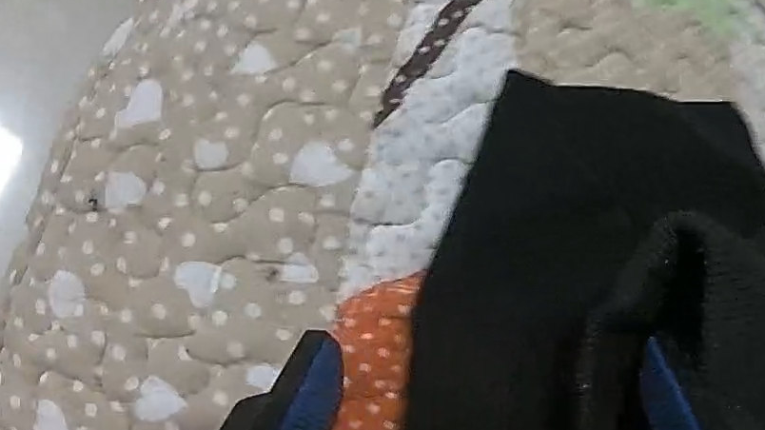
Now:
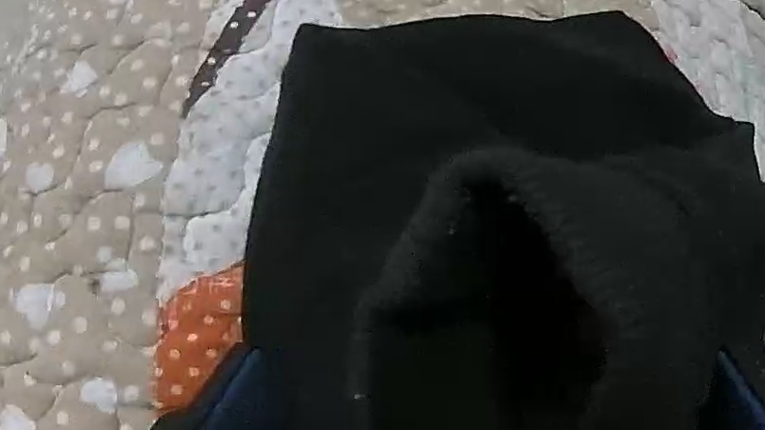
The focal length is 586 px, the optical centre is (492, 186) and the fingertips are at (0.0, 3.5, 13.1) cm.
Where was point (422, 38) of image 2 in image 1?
[600, 102]
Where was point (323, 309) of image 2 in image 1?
[499, 331]
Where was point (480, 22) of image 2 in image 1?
[639, 97]
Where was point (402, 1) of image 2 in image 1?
[564, 58]
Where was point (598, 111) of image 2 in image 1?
[705, 194]
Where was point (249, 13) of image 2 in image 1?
[437, 41]
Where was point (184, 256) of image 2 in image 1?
[365, 260]
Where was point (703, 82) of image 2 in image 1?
out of view
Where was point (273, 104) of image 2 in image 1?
[458, 133]
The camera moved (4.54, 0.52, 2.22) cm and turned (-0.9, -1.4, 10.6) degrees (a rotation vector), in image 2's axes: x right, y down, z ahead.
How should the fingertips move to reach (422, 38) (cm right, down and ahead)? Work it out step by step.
In image 1: (600, 102)
Lens distortion: small
With the camera's turn undone = (600, 102) rotated by (0.9, 1.4, -10.6) degrees = (597, 72)
Shift in x = 597 - 422 = 175 px
Pixels from centre = 597 - 492 = 105 px
Depth = (focal length * move right - pixels from centre * move ahead) / shift = (586 * 4.54 - 105 * 2.22) / 175 = (2660.44 - 233.1) / 175 = 2427.34 / 175 = 13.9 cm
Right of the camera = (x - centre x) * depth / focal length = (422 - 492) * 13.9 / 586 = -1.7 cm
Down from the camera = (y - centre y) * depth / focal length = (38 - 186) * 13.9 / 586 = -3.5 cm
Offset = (right, down, depth) - fingertips = (-1.7, -3.5, 13.9) - (0.0, 3.5, 13.1) = (-1.7, -7.0, 0.8) cm
Would closing now pinch that exact spot? no
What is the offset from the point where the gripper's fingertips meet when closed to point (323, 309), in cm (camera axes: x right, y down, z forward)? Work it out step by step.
In image 1: (499, 331)
Lens distortion: small
With the camera's turn undone = (499, 331) rotated by (0.9, 1.4, -10.6) degrees = (539, 316)
Shift in x = 539 - 323 = 216 px
Pixels from centre = 539 - 492 = 47 px
Depth = (focal length * move right - pixels from centre * move ahead) / shift = (586 * 4.54 - 47 * 2.22) / 216 = (2660.44 - 104.34) / 216 = 2556.1 / 216 = 11.8 cm
Right of the camera ≈ -3.6 cm
Down from the camera ≈ 2.6 cm
Offset = (right, down, depth) - fingertips = (-3.6, 2.6, 11.8) - (0.0, 3.5, 13.1) = (-3.6, -0.9, -1.3) cm
Would closing now pinch that exact spot? maybe
